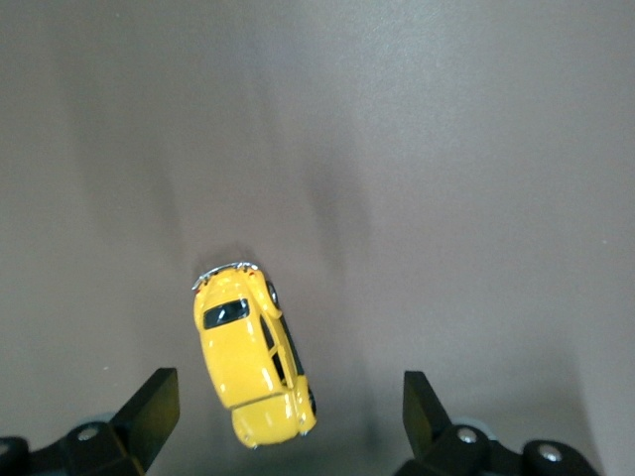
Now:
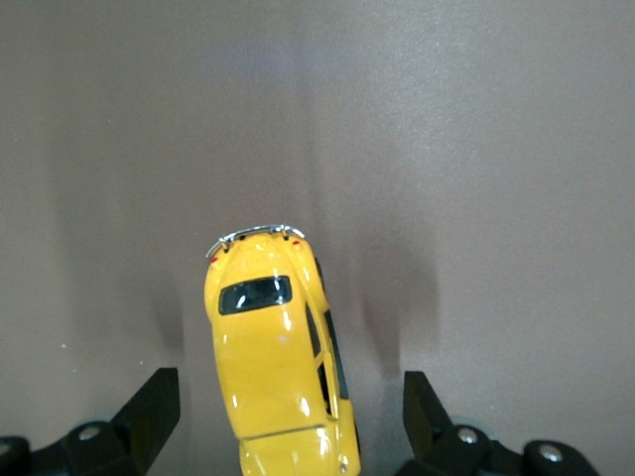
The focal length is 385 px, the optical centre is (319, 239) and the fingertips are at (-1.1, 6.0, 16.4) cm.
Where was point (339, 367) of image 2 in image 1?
[294, 352]
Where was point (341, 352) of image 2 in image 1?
[297, 340]
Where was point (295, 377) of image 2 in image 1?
[258, 365]
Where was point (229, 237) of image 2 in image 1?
[206, 275]
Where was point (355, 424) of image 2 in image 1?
[310, 391]
